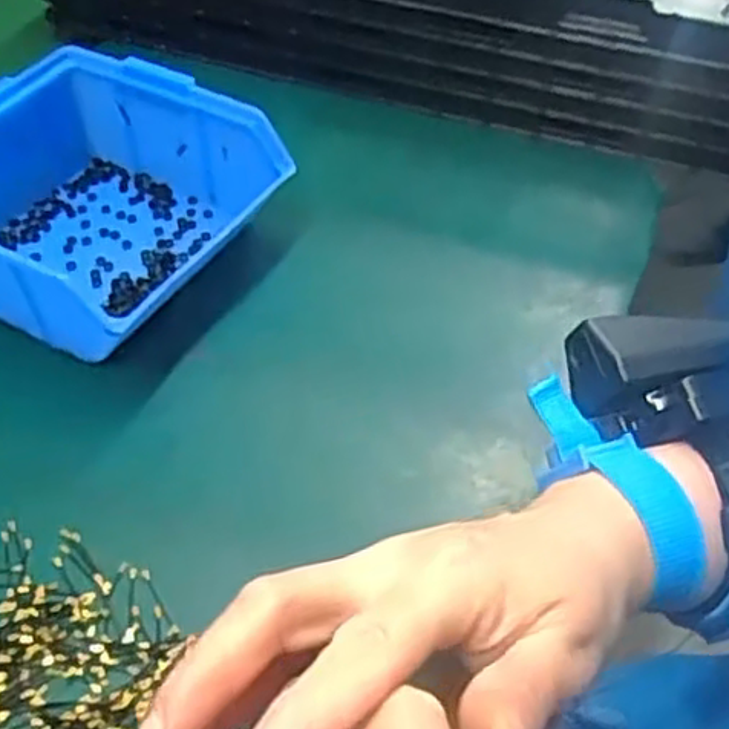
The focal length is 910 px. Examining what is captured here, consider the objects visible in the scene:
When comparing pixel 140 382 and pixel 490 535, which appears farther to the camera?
pixel 140 382

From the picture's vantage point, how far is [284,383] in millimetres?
394

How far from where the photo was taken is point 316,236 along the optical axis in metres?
0.449

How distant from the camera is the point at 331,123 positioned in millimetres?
511

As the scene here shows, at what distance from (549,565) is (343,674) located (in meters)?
0.067

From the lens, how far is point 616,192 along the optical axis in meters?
0.464

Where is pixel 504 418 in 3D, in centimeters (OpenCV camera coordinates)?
(5.8, 2.2, 37.2)

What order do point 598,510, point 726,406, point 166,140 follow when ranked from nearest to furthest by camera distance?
1. point 598,510
2. point 726,406
3. point 166,140

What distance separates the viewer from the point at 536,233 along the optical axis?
0.453m

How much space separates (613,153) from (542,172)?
0.134ft

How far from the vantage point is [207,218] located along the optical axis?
0.451 meters

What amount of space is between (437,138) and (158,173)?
6.06 inches

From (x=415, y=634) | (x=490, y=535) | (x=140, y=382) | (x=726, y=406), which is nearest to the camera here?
(x=415, y=634)

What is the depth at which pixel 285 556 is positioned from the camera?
0.340m

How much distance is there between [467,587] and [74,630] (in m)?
0.159

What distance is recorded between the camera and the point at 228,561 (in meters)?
0.337

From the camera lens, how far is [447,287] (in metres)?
0.434

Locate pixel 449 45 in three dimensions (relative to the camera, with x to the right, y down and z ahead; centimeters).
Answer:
(4.6, -17.3, 47.8)

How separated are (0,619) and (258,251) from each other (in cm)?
19.1

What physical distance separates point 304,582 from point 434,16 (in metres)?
0.342

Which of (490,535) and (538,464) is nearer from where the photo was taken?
(490,535)

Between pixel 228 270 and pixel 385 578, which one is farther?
pixel 228 270

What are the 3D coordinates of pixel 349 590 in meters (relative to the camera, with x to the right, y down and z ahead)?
(-0.003, 0.055, 0.231)
